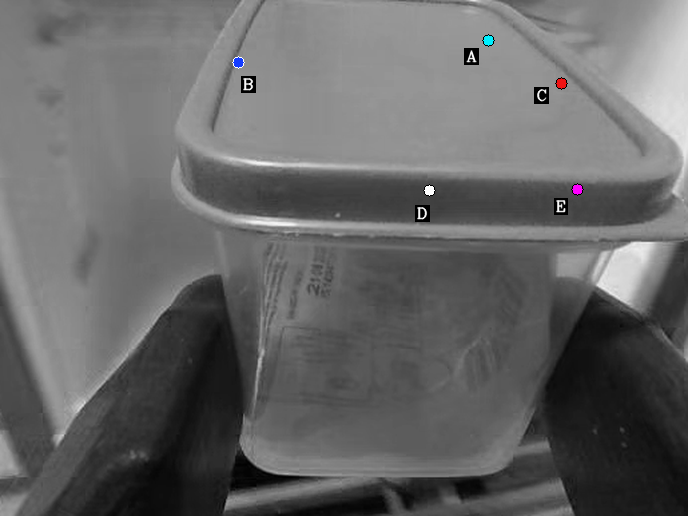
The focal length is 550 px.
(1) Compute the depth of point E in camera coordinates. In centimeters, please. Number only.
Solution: 6.1
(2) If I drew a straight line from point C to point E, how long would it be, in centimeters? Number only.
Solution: 3.7
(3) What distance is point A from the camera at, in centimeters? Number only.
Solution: 10.5
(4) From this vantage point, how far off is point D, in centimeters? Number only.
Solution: 6.0
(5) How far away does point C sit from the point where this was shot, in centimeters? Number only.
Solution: 8.9
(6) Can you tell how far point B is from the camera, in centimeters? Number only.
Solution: 8.9
